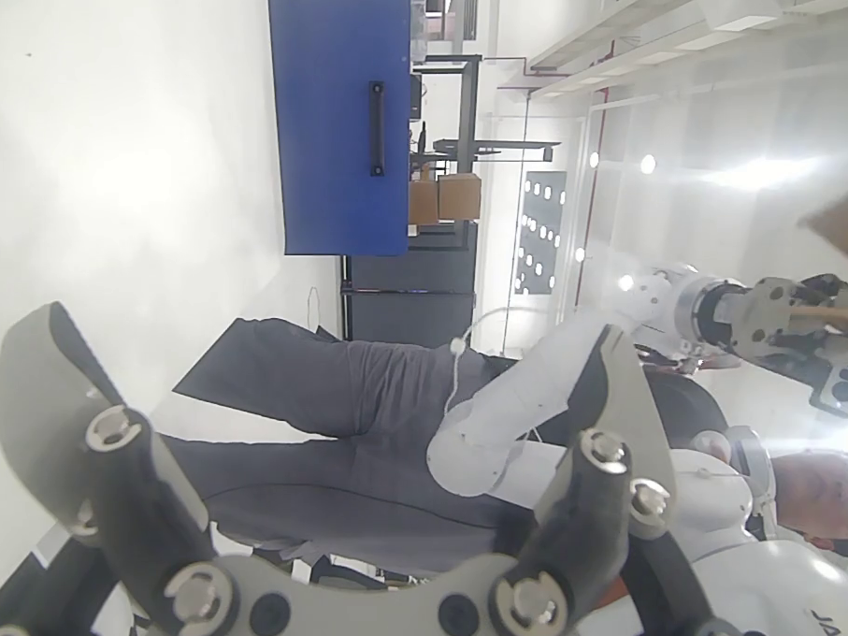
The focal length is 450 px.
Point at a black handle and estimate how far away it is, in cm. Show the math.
Position in the image: (377, 85)
Opposite edges: (377, 80), (377, 176)
Size in the image = 176 - 80 = 96 px
Real size ≈ 13.8 cm
Distance = focal length * real size / size in the image = 450 * 13.8 / 96 = 64.7 cm
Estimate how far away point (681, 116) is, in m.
5.334
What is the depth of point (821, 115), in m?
3.783
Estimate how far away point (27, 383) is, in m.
0.080
